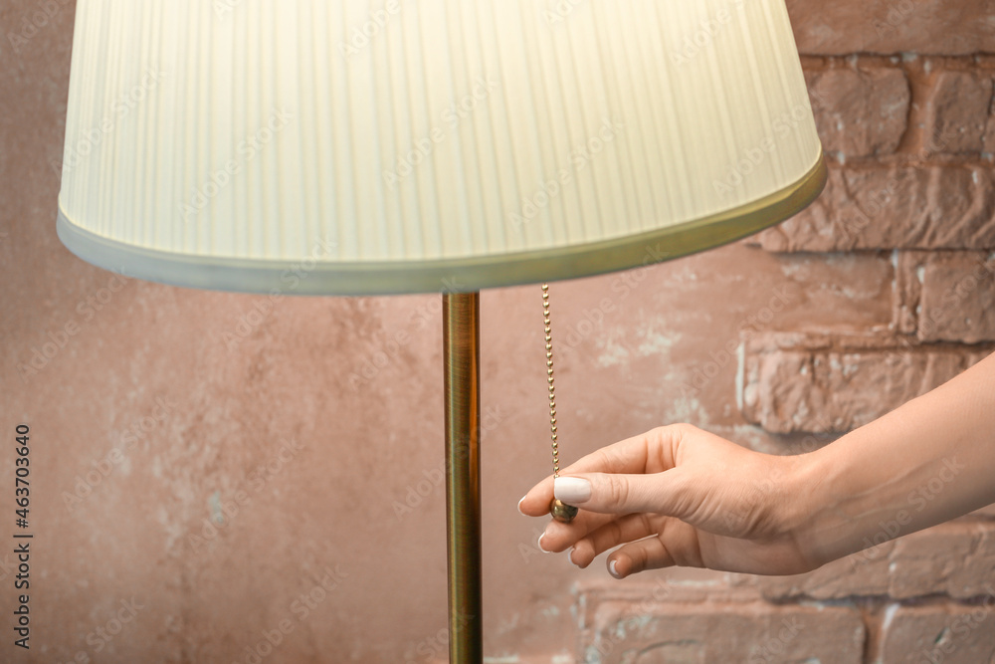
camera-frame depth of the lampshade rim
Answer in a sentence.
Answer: The camera is separated from the lampshade rim by 663 mm.
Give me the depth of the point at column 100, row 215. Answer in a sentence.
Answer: The point at column 100, row 215 sits 715 mm from the camera.
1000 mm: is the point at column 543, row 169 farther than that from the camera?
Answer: no
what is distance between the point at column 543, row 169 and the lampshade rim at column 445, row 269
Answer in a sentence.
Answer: The vector from the point at column 543, row 169 to the lampshade rim at column 445, row 269 has a length of 74 mm.
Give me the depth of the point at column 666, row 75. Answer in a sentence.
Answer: The estimated depth of the point at column 666, row 75 from the camera is 689 mm.
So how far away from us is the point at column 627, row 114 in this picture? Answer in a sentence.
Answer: Seen from the camera, the point at column 627, row 114 lies at a depth of 679 mm.
